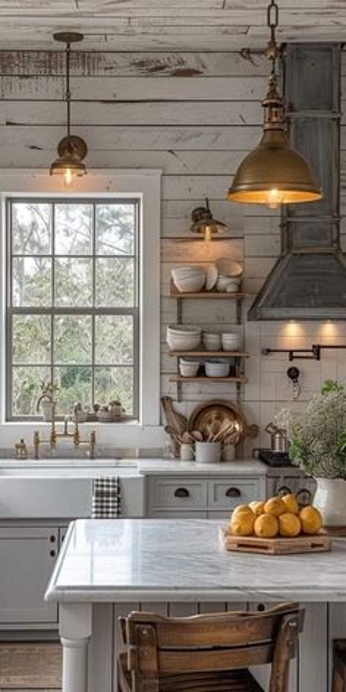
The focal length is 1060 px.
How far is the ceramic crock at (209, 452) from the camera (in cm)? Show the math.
Endpoints: (194, 452), (221, 452)
Real size ≈ 15.7 cm
Apparent size = 221 - 194 = 27 px
Depth = focal length · real size / apparent size = 1060 · 15.7 / 27 = 616.4 cm
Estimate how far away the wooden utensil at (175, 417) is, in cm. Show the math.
Endpoints: (170, 396), (176, 434)
Real size ≈ 23.0 cm
Apparent size = √((176 - 170)² + (434 - 396)²) = 38 px
Depth = focal length · real size / apparent size = 1060 · 23.0 / 38 = 641.6 cm
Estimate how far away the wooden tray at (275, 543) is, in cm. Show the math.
Endpoints: (219, 538), (331, 547)
Real size ≈ 37.0 cm
Apparent size = √((331 - 219)² + (547 - 538)²) = 112 px
Depth = focal length · real size / apparent size = 1060 · 37.0 / 112 = 350.2 cm
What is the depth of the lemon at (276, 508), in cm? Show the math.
Endpoints: (264, 506), (286, 506)
Real size ≈ 7.5 cm
Apparent size = 286 - 264 = 22 px
Depth = focal length · real size / apparent size = 1060 · 7.5 / 22 = 361.4 cm
